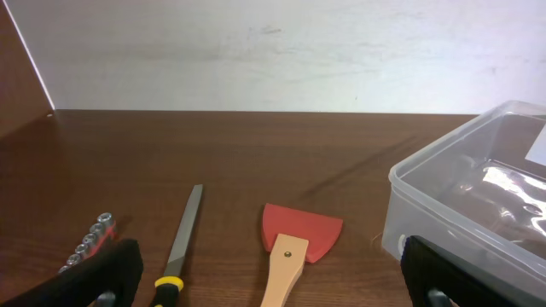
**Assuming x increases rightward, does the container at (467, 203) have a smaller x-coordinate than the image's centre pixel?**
no

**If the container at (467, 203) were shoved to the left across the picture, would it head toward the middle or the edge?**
the middle

